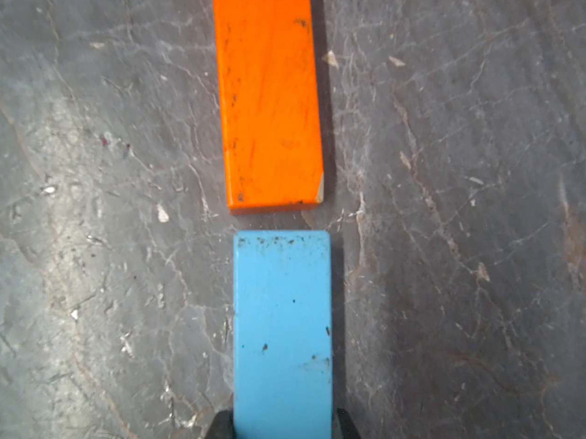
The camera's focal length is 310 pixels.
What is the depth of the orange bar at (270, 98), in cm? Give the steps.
True size ~ 2.9 cm
Edge pixels: (219, 102), (318, 96)
Apparent size = sqrt((318 - 219)**2 + (102 - 96)**2) = 99 px
Distance = focal length * true size / apparent size = 310 * 2.9 / 99 = 9.1 cm
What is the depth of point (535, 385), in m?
0.114
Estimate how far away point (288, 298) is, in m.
0.090
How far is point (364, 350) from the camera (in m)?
0.107
